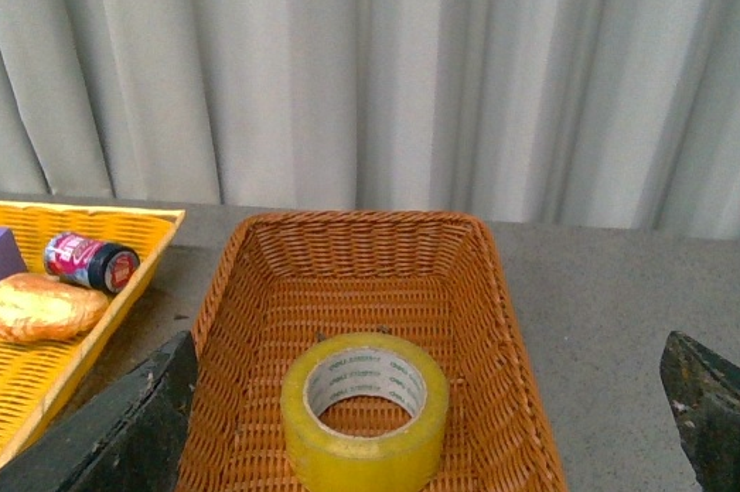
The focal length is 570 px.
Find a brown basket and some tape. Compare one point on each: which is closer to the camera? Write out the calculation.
Brown basket: at (300, 276), depth ≈ 56.7 cm
Tape: at (357, 472), depth ≈ 33.2 cm
Depths: 33.2 < 56.7
Closer: tape
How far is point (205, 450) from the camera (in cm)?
36.5
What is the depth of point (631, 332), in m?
0.517
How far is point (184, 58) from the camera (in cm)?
62.1
